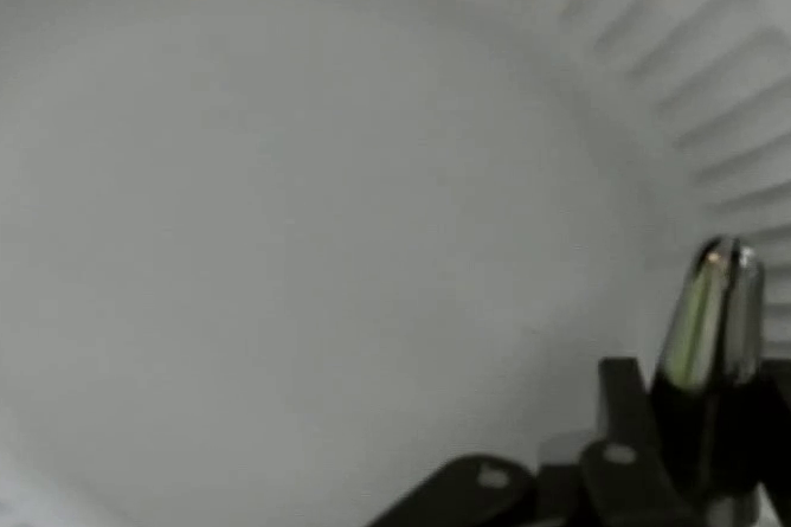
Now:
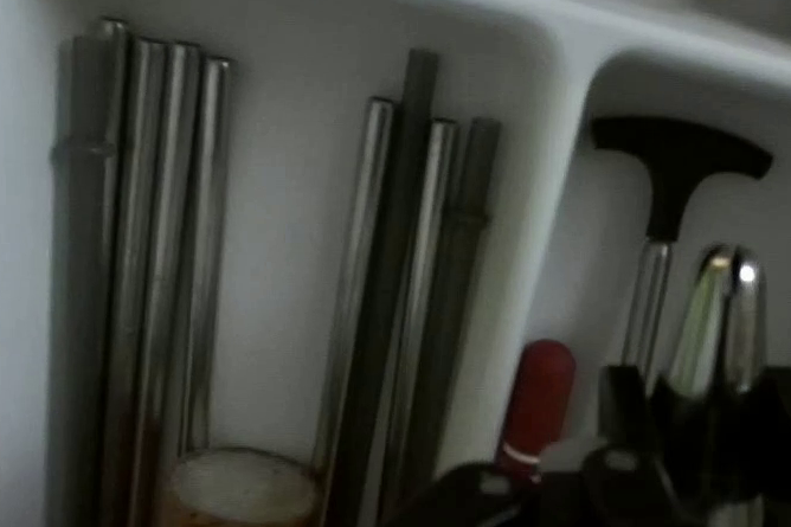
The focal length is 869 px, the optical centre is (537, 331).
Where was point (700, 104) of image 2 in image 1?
out of view
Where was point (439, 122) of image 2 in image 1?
out of view
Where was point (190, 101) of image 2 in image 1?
out of view
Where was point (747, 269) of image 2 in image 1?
moved
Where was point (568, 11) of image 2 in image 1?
out of view
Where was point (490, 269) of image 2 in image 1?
out of view
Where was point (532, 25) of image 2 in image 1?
out of view
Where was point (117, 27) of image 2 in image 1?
out of view
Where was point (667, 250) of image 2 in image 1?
out of view
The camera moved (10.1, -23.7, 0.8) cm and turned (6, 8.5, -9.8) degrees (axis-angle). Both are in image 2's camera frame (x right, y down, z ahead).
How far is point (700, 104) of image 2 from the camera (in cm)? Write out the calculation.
In image 1: out of view, so can't triangulate
Depth ≈ 21.1 cm
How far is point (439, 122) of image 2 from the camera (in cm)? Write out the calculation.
In image 1: out of view, so can't triangulate
Depth ≈ 21.2 cm
